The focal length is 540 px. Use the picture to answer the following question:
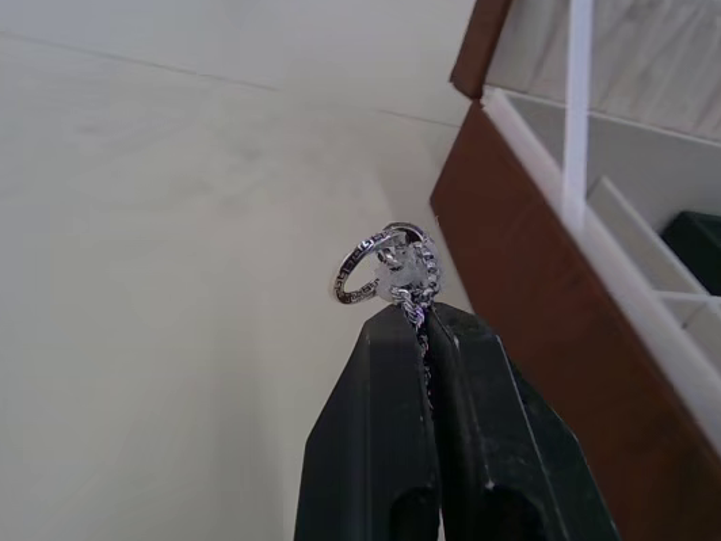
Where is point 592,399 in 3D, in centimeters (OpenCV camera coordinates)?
(5.8, 3.2, 13.1)

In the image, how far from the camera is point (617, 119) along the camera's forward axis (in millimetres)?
227

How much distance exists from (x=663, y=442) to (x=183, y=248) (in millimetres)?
152

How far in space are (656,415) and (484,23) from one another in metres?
0.162

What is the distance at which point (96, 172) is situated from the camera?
20.6 cm

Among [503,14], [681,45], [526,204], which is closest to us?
[526,204]

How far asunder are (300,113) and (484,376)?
0.242 metres

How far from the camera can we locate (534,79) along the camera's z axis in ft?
0.763

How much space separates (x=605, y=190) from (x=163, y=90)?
0.717 feet

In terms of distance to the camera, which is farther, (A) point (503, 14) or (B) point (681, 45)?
(B) point (681, 45)

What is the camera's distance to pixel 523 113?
21.8 cm

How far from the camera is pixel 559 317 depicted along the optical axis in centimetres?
14.8

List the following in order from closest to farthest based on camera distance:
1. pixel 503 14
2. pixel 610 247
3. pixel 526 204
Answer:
pixel 610 247, pixel 526 204, pixel 503 14

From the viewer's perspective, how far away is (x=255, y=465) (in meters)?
0.132

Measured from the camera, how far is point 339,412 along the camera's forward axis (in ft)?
0.219

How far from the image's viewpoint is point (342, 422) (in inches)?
2.55

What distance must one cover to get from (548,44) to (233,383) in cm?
19.0

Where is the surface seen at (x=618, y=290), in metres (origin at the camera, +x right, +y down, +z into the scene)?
(0.065, 0.005, 0.132)

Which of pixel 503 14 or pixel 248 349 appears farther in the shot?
pixel 503 14

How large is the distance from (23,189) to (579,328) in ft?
0.614

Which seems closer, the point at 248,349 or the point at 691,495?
the point at 691,495

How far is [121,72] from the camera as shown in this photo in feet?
0.891

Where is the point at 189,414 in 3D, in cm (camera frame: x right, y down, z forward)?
(-4.4, 3.7, 13.8)
